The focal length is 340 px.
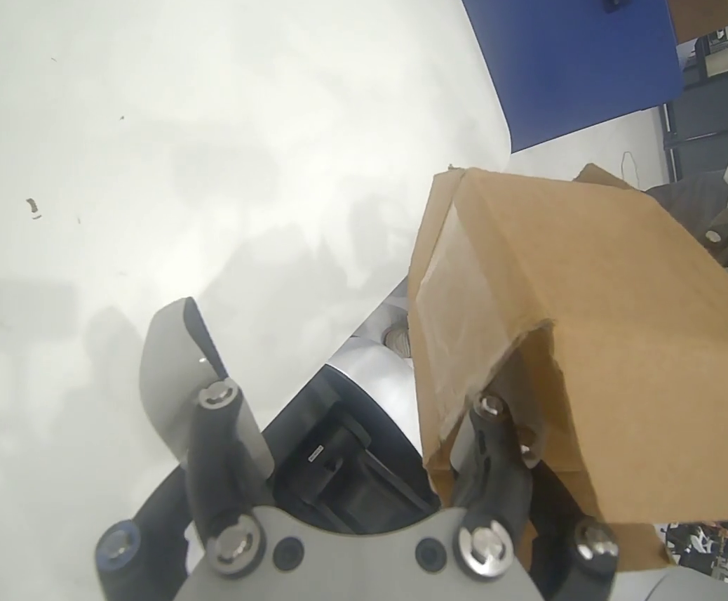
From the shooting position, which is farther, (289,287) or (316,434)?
(316,434)

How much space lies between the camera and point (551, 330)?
7.1 cm

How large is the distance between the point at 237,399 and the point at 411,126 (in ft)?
1.211

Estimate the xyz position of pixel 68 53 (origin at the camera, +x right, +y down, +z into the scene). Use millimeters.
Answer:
(-182, -152, 197)

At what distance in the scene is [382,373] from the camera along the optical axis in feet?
2.461

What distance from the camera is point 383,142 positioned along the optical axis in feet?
1.150

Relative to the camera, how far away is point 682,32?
1.735 feet

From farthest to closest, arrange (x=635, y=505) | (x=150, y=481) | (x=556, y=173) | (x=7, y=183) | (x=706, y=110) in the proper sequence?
(x=706, y=110), (x=556, y=173), (x=150, y=481), (x=7, y=183), (x=635, y=505)

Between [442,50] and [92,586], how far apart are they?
0.602m

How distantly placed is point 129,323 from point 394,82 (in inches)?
13.36

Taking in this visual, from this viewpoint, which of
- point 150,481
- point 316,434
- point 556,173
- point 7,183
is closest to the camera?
point 7,183

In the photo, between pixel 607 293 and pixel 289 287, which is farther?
pixel 289 287

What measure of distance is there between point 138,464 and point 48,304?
0.117m

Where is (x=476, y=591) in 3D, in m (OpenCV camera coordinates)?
(0.019, 0.048, 0.050)

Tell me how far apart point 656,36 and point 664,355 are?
57.9 centimetres

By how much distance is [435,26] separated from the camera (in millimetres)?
402

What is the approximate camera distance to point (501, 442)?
0.082m

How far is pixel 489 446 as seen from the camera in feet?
0.268

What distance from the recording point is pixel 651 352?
0.224ft

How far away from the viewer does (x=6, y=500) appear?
171mm

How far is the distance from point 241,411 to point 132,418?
0.593 feet

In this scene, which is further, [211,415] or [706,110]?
[706,110]

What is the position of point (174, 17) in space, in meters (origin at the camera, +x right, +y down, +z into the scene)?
(-0.134, -0.200, 0.235)
